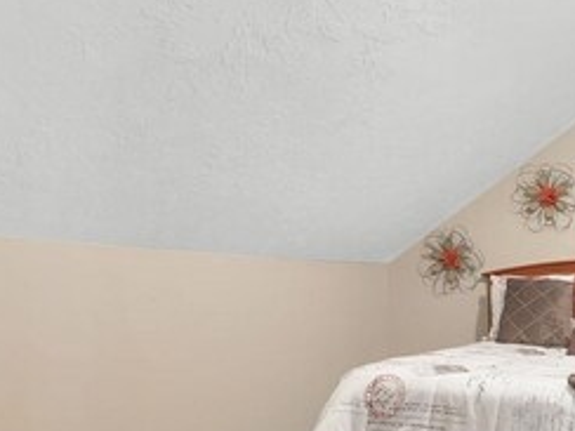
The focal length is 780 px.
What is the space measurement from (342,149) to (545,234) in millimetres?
1593

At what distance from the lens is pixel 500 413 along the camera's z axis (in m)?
2.18

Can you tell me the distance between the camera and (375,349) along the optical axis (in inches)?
178

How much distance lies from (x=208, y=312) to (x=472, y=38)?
5.01ft

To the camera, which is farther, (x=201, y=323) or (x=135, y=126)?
(x=201, y=323)

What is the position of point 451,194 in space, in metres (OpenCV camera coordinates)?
(0.91, -0.11, 4.24)

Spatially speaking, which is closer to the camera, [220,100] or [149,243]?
[220,100]

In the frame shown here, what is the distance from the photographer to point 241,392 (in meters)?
3.48

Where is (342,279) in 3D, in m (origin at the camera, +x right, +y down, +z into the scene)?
(0.31, 0.35, 4.26)

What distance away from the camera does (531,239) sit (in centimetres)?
423

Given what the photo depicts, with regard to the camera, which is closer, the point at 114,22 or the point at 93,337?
the point at 114,22

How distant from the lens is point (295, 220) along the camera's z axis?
3.51 m

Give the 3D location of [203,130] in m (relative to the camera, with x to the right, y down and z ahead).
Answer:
(-0.26, -0.26, 2.64)

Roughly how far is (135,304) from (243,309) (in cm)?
66

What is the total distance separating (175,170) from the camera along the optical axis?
274 centimetres

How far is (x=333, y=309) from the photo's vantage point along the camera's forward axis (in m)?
4.16

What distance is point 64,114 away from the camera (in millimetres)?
2257

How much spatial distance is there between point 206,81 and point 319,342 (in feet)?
6.39

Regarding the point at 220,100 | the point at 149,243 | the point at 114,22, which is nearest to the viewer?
the point at 114,22

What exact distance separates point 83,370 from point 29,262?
42cm

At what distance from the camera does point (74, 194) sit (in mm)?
2555

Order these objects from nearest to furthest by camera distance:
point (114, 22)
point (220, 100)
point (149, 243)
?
point (114, 22) → point (220, 100) → point (149, 243)

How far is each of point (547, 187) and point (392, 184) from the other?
1039 millimetres
